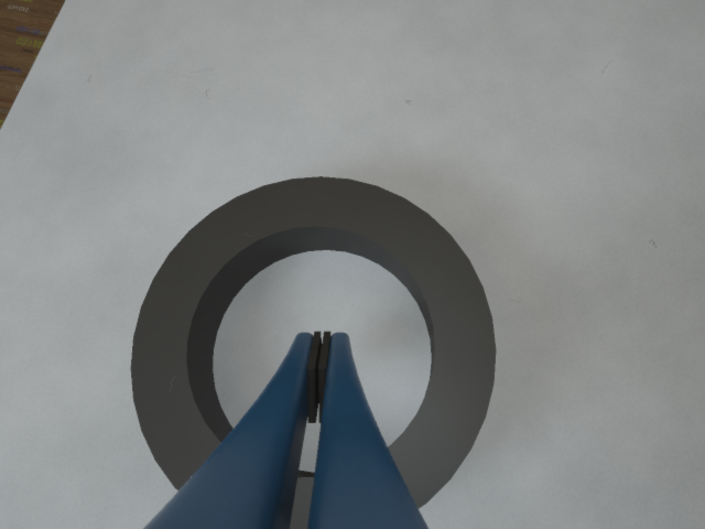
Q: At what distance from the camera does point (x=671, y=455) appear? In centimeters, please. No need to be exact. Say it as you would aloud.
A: seventeen centimetres
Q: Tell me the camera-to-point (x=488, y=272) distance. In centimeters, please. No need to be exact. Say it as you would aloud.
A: nineteen centimetres
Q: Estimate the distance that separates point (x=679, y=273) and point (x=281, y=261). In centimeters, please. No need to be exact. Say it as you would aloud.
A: fourteen centimetres
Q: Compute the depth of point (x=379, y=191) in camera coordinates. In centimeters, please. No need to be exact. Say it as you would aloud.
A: eighteen centimetres
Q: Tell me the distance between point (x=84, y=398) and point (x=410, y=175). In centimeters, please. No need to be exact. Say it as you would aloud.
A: fourteen centimetres
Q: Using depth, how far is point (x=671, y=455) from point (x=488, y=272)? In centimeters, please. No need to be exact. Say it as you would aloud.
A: eight centimetres
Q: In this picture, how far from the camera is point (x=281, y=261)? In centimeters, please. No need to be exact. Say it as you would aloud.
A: twenty centimetres
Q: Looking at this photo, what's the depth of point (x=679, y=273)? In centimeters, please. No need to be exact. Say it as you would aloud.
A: nineteen centimetres
